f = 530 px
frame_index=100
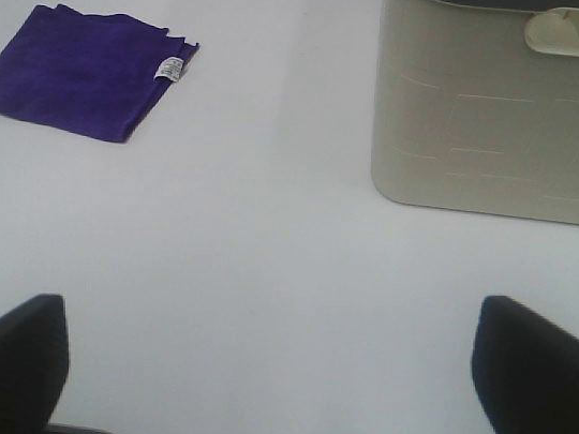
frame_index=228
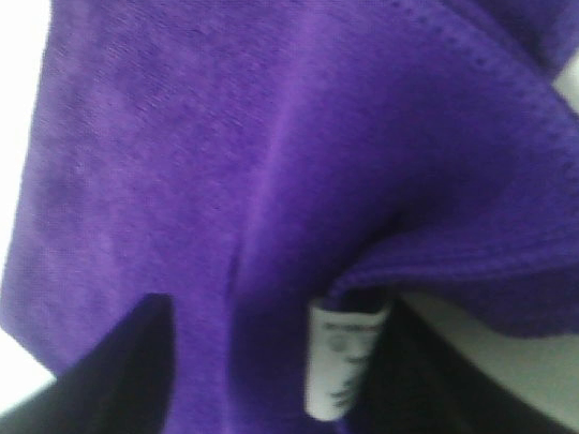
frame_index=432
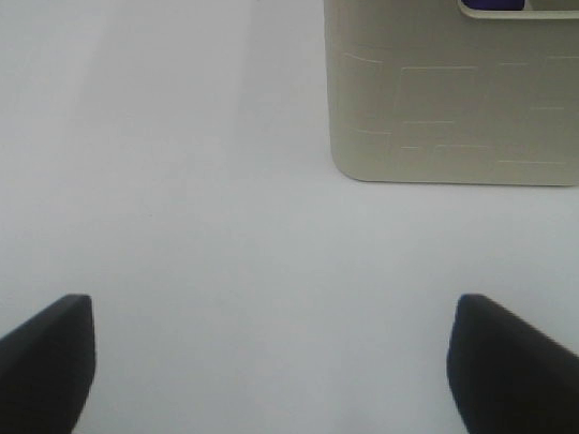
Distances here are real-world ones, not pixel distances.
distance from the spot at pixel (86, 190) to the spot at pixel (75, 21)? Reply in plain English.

~25.8 cm

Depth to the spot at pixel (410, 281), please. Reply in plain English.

That's 40.3 cm.

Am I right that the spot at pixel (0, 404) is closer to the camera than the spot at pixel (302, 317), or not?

yep

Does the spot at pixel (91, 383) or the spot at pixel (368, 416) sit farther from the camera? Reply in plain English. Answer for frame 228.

The spot at pixel (368, 416) lies farther out.

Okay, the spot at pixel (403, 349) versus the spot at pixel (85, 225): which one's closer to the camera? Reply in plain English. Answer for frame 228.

Pretty sure it's the spot at pixel (403, 349).

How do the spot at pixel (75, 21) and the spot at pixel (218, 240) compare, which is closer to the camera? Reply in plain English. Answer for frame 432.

The spot at pixel (218, 240), it seems.

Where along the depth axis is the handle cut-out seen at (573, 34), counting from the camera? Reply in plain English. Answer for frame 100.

It's roughly 31.5 cm from the lens.

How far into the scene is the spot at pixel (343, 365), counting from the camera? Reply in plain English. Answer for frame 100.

The camera is 37.5 cm from the spot at pixel (343, 365).

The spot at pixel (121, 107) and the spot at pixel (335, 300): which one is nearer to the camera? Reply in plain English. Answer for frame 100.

The spot at pixel (335, 300) is in front.

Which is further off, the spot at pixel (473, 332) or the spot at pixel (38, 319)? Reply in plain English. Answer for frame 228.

I think the spot at pixel (38, 319).

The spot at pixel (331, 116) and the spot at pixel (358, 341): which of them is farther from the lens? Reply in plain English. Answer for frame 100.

It's the spot at pixel (331, 116).

